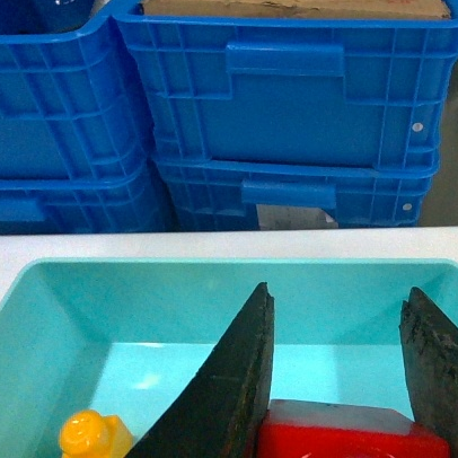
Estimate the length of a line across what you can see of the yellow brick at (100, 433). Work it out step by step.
Physical span ≈ 4.8 cm
Opposite edges: (60, 433), (131, 433)
Apparent span = 131 − 60 = 71 px
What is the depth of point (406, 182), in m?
0.48
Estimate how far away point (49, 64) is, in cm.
37.8
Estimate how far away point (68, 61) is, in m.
0.38
